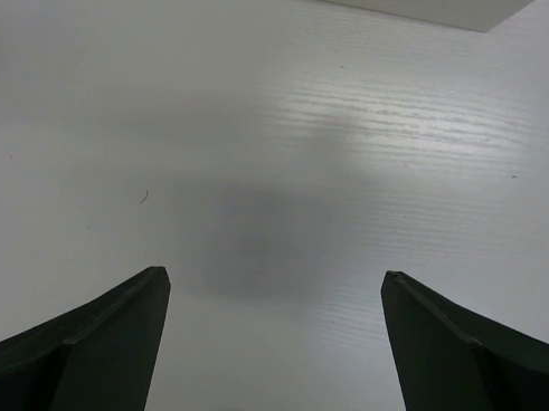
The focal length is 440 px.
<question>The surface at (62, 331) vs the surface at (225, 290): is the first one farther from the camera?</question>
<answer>no</answer>
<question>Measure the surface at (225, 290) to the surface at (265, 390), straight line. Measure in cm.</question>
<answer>8.4</answer>
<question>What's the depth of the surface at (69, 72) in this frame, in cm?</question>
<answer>30.9</answer>
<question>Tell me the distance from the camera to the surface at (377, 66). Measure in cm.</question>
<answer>28.2</answer>
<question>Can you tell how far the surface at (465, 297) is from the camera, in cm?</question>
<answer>29.8</answer>
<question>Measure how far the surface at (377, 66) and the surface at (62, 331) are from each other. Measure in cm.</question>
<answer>24.9</answer>
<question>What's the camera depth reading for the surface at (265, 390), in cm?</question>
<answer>32.8</answer>
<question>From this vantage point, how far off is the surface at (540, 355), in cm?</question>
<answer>7.5</answer>
